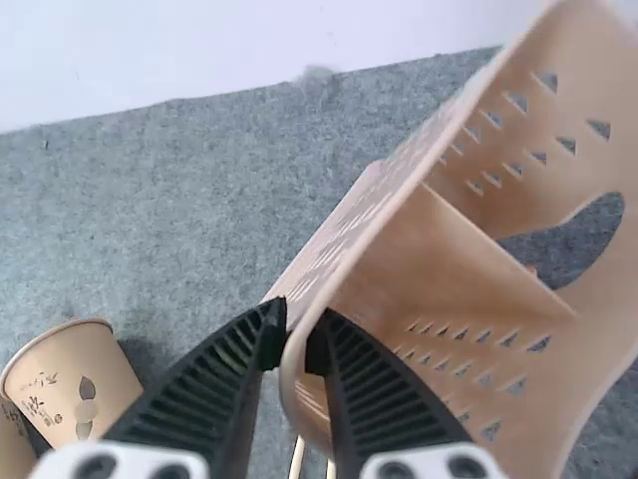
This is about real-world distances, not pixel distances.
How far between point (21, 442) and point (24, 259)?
0.17 metres

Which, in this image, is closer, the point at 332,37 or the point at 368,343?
the point at 368,343

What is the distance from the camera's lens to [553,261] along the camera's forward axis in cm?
26.3

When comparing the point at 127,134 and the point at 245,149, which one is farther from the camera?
the point at 127,134

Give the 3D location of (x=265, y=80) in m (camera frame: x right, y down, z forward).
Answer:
(-0.054, -0.136, 0.383)

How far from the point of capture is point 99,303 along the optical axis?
0.36 m

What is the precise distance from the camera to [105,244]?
15.10 inches

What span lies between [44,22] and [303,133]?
0.700ft

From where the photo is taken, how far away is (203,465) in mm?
73

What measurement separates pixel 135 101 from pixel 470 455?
0.44 m

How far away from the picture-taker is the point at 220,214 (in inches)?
14.00

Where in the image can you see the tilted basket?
(478,300)

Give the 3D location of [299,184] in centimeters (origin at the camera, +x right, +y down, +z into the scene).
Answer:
(-2.2, -4.2, 34.0)

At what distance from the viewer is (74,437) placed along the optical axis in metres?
0.26

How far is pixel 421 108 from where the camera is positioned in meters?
0.33

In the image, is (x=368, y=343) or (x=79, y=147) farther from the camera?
(x=79, y=147)

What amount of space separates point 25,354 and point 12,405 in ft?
0.26

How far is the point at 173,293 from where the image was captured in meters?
0.34
